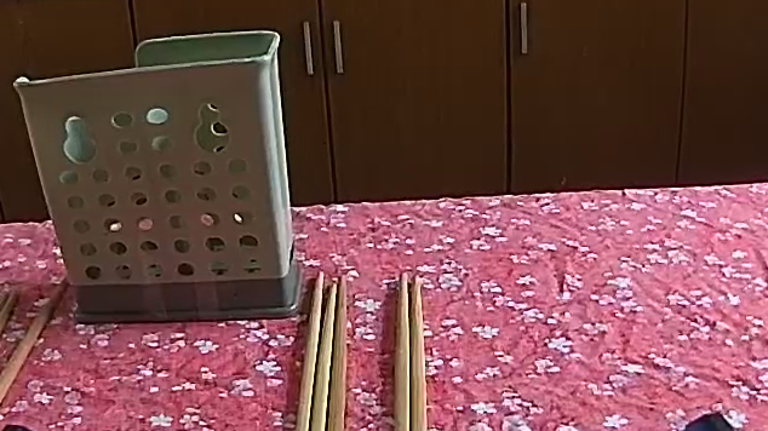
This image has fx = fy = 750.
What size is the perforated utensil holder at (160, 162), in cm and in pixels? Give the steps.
Actual size ≈ 15.8 cm
Edge pixels: (145, 41), (170, 320)
Size in the image = sqrt((170 - 145)^2 + (320 - 41)^2) = 280 px
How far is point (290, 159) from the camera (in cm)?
159.2
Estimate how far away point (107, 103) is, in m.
0.352
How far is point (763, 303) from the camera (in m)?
0.385
